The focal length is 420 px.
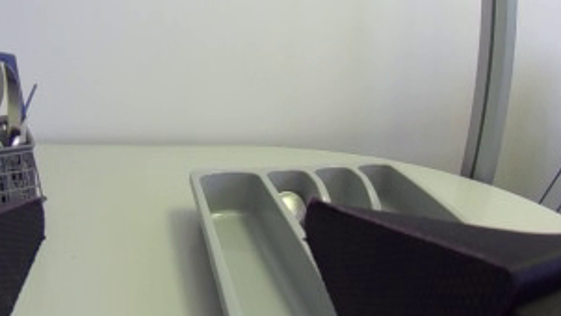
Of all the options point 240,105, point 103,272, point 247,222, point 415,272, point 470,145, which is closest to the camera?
point 415,272

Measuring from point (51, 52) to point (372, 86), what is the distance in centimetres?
64.9

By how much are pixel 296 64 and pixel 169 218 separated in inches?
16.99

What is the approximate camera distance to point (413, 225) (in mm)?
73

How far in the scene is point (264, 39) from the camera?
78.3 centimetres

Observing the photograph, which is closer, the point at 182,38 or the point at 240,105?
the point at 182,38

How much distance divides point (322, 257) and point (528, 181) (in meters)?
1.251

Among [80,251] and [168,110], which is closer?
[80,251]

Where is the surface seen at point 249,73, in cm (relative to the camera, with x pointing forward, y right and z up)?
(79.8, -5.7, 16.1)

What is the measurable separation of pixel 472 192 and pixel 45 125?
785 millimetres

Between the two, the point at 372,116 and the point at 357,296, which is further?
the point at 372,116

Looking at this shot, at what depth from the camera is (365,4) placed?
0.810 m

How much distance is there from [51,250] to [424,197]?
44.0 centimetres

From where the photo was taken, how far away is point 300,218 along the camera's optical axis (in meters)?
0.509

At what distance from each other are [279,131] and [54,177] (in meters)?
0.443

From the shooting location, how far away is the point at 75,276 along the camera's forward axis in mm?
370

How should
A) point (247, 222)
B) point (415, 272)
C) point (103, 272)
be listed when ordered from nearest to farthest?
point (415, 272)
point (103, 272)
point (247, 222)

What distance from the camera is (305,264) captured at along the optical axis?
14.63 inches

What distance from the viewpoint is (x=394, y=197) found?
56.9 cm

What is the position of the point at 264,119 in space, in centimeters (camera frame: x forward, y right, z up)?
(83.6, -3.1, 7.5)

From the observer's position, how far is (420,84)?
0.901 metres

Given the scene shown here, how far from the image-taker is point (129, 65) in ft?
2.406

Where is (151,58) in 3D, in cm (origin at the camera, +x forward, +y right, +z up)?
(74.0, -23.7, 18.4)
